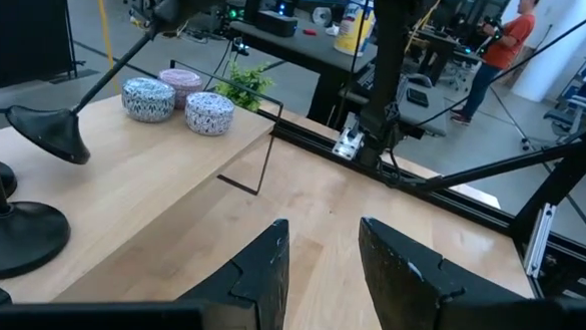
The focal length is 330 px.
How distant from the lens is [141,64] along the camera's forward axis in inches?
122.57

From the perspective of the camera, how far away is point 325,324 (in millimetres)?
407

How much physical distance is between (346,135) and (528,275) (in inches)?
19.44

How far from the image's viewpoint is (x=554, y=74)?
190.69 inches

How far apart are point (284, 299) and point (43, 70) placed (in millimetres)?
3005

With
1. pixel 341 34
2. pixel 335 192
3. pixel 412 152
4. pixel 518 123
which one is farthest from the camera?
pixel 518 123

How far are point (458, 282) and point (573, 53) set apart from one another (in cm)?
631.9

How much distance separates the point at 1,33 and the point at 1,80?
29.8 centimetres

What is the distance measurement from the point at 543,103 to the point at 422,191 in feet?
19.954

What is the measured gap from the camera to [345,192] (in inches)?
26.87

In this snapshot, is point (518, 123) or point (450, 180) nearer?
point (450, 180)

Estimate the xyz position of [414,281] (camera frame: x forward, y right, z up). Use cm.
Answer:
(6.7, 2.5, -2.4)

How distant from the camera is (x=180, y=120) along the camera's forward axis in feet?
1.435

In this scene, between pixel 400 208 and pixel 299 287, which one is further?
pixel 400 208

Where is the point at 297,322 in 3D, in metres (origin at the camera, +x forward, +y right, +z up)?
(0.399, 0.005, -0.197)

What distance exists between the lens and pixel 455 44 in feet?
10.744

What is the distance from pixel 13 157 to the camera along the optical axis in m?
0.293

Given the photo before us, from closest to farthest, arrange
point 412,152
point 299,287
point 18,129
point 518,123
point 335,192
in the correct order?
point 18,129 < point 299,287 < point 335,192 < point 412,152 < point 518,123

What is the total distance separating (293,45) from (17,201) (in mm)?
939

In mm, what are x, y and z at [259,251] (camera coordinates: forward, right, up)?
(79, -8, -21)

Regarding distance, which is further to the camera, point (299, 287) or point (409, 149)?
point (409, 149)

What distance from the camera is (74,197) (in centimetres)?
27.6

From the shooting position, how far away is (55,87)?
239.8 cm
